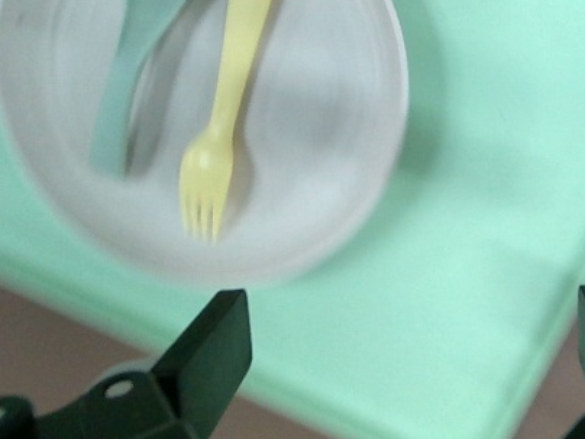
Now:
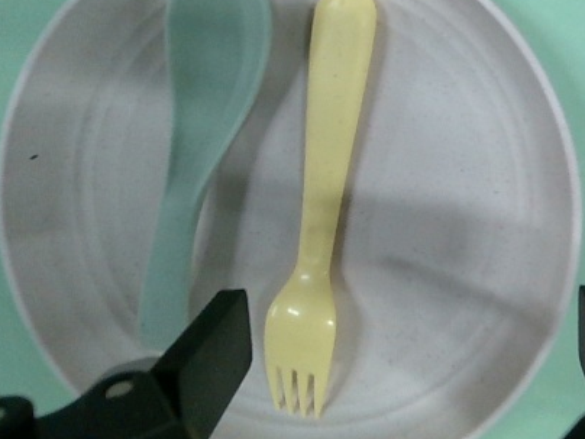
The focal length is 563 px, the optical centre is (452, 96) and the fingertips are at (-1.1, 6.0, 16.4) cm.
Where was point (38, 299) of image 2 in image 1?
[17, 128]
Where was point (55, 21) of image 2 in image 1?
out of view
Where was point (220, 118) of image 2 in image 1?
[162, 7]
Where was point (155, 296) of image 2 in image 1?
[102, 136]
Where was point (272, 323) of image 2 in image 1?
[186, 166]
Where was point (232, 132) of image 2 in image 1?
[169, 20]
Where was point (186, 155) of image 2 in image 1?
[133, 33]
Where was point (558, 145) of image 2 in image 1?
[396, 55]
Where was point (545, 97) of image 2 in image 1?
[390, 19]
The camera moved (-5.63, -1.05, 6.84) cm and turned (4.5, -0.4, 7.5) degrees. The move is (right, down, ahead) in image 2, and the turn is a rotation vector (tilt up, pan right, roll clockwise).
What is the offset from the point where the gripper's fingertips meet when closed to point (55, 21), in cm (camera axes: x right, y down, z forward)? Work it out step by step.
Match in image 1: out of view, so can't triangulate
Depth by eye ≈ 18.5 cm
Right of the camera ≈ -13.2 cm
Down from the camera ≈ -2.5 cm
Offset = (right, down, depth) - fingertips = (-13.2, -2.5, 18.5) - (-1.1, 6.0, 16.4) = (-12.1, -8.5, 2.1) cm
If I closed now, would that point be between the fingertips? no
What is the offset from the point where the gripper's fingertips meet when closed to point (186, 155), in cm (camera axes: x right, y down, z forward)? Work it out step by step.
Match in image 1: (133, 33)
Lens distortion: small
Corrected for the turn = (133, 33) rotated by (-4.5, 0.4, -7.5) degrees = (136, 119)
Shift in x = 136 - 186 = -50 px
Pixels from centre = 136 - 452 = -316 px
Depth = (focal length × move right - pixels from centre × move ahead) / shift = (563 × (-5.63) - (-316) × 6.84) / (-50) = (-3169.69 - (-2161.44)) / (-50) = -1008.25 / (-50) = 20.2 cm
Right of the camera ≈ -9.7 cm
Down from the camera ≈ 2.1 cm
Offset = (right, down, depth) - fingertips = (-9.7, 2.1, 20.2) - (-1.1, 6.0, 16.4) = (-8.6, -3.9, 3.8) cm
If I closed now, would that point be between the fingertips? no
